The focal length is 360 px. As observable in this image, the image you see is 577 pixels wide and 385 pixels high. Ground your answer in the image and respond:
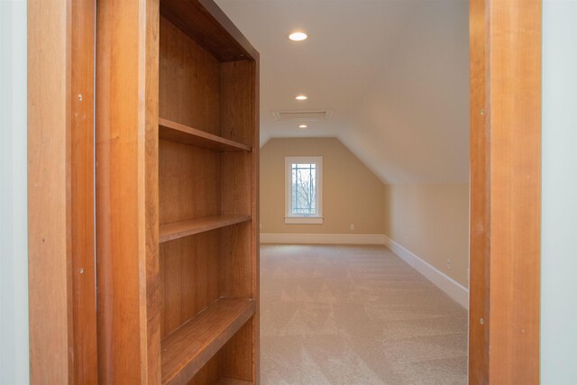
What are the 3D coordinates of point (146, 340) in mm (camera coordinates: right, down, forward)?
(-396, 412, 1002)

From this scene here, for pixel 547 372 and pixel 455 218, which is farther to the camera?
pixel 455 218

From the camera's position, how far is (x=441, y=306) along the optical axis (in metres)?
3.65

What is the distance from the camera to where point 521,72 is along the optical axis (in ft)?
2.90

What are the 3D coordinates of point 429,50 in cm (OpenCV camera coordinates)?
(94, -94, 238)

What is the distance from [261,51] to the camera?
2.88m

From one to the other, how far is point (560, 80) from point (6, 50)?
139 cm

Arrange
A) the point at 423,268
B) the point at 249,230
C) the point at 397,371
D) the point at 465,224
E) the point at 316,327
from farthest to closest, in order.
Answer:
the point at 423,268 → the point at 465,224 → the point at 316,327 → the point at 397,371 → the point at 249,230

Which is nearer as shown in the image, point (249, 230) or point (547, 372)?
point (547, 372)

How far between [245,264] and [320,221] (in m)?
5.81

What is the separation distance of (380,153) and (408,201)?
35.4 inches

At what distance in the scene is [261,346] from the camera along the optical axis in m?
2.75

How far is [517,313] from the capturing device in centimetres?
88

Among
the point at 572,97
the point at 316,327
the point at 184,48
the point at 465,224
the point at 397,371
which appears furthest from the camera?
the point at 465,224

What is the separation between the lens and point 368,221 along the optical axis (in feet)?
25.1

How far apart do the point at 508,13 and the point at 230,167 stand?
1.47 metres

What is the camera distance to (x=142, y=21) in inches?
39.5

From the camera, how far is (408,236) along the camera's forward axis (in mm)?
5777

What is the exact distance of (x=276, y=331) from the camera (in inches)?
120

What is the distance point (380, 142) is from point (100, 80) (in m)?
4.56

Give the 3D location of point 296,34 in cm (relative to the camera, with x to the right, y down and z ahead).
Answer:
(5, -112, 254)

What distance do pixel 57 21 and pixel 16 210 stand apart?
493mm

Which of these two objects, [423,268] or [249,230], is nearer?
[249,230]
